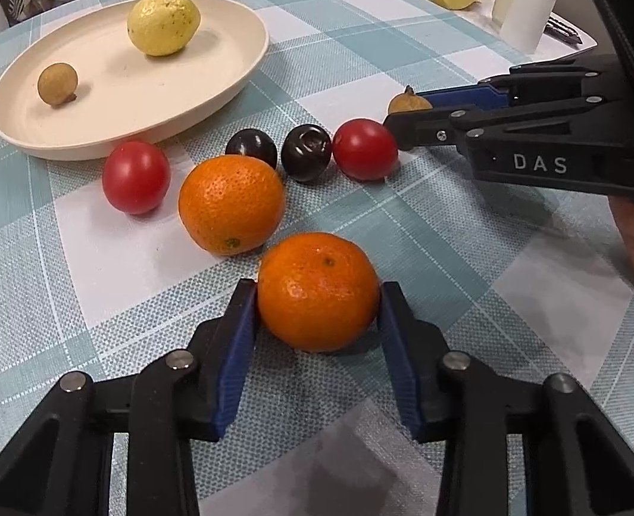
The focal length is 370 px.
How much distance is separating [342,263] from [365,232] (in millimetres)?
71

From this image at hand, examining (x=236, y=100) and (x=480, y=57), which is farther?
(x=480, y=57)

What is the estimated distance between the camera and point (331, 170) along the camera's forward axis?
0.684 feet

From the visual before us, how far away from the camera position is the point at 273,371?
148 mm

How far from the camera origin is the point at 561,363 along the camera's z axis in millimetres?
153

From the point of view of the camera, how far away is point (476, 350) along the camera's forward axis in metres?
0.16

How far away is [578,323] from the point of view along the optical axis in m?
0.17

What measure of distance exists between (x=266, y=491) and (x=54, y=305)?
130mm

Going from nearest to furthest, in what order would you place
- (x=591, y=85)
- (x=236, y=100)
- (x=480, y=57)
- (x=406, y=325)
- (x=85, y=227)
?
(x=406, y=325), (x=591, y=85), (x=85, y=227), (x=236, y=100), (x=480, y=57)

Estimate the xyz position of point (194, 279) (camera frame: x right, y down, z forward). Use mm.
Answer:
(-58, 11, 166)

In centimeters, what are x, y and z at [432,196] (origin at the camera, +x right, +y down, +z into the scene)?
(6.8, -3.5, 20.6)

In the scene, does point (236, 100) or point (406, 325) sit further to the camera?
point (236, 100)

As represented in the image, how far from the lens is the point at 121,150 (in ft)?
0.52

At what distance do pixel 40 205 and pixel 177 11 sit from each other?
0.587 feet

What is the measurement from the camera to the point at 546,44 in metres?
0.65

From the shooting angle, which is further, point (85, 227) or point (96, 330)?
point (85, 227)

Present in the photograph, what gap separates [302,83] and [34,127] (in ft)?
0.70

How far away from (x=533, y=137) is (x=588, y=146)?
23 millimetres

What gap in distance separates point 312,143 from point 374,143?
33 mm

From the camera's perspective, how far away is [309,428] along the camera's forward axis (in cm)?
13.6

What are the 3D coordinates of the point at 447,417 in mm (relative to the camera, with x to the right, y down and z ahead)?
(27, 35, 70)

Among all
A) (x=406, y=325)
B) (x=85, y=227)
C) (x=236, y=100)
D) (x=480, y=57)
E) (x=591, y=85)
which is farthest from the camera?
(x=480, y=57)

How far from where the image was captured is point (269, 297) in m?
0.12
